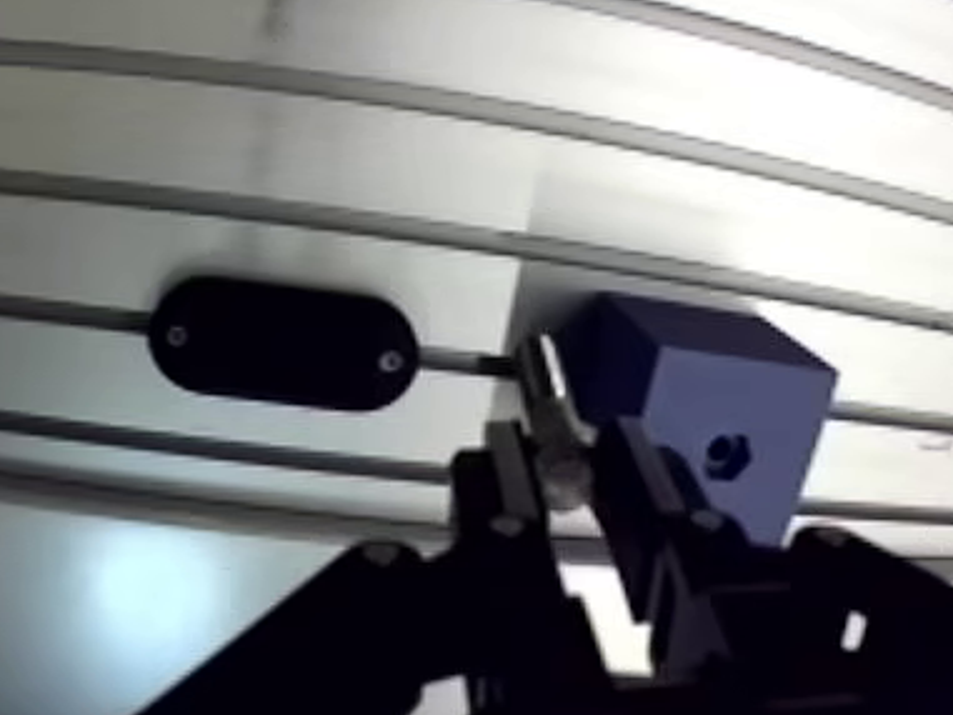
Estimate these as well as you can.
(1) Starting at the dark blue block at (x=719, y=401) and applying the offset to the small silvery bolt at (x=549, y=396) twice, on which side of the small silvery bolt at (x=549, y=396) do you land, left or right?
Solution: Left
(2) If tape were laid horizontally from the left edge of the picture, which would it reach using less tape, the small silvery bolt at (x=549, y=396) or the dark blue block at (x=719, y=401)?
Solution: The small silvery bolt
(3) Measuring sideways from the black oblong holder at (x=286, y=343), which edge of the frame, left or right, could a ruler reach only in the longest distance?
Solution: Right
